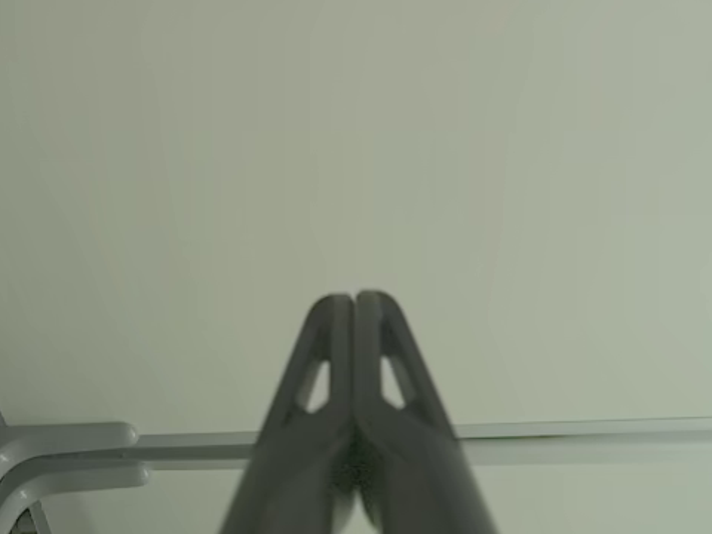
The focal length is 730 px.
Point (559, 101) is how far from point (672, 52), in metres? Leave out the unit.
0.108
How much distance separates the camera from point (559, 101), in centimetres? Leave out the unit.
68.0
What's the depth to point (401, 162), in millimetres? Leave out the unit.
717
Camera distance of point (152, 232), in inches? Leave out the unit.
29.9
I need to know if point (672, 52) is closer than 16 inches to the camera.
No.
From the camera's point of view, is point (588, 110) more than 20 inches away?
Yes.
